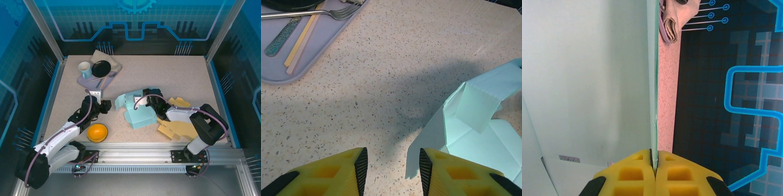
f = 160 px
Q: Please tell me how far I should go up or down in the tool frame to center on the fork at (310, 14). (in centimetres)
A: It's 7.8 centimeters up.
Q: The fork at (310, 14): left or right of the hand?
A: I'd say left.
Q: How far in the gripper's pointing direction does the fork at (310, 14) lie beyond the fingertips (centimetres)?
A: Around 23.9 centimeters forward.
